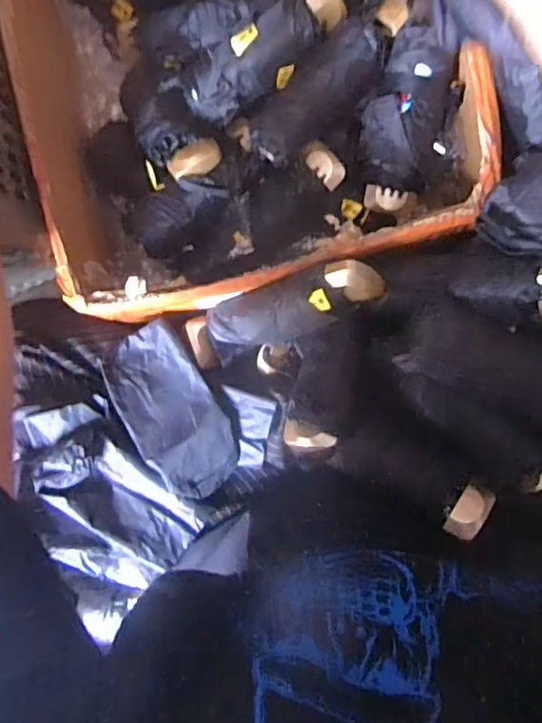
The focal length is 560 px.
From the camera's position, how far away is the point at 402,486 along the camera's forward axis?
477 mm

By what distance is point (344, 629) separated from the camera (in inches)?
11.92

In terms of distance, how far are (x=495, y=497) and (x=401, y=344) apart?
14.8 centimetres

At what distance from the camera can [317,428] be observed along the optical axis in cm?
46.8

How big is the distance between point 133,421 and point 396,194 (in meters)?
0.343

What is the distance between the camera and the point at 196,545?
0.531m

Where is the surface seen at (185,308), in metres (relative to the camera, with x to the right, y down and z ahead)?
(-0.079, -0.049, 0.515)

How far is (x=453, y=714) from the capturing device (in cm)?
45.4

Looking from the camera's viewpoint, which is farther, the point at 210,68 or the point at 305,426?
the point at 210,68

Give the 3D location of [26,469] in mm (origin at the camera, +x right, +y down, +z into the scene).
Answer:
(-221, 97, 502)

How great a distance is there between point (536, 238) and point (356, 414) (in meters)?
0.195

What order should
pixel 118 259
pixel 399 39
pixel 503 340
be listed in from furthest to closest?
1. pixel 118 259
2. pixel 399 39
3. pixel 503 340

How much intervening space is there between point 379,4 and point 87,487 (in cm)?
51.3

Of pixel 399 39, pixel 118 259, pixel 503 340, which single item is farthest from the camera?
pixel 118 259

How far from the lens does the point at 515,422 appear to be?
17.83 inches

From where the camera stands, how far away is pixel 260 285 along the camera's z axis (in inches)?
18.67

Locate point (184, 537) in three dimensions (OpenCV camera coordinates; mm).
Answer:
(-83, 170, 536)

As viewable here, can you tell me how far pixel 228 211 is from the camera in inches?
22.38

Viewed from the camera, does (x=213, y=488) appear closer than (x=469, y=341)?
No

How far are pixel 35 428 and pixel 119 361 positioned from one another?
0.099m

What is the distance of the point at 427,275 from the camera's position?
0.450 m

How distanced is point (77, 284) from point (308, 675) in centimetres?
36.6

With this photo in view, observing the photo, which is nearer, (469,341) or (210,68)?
(469,341)
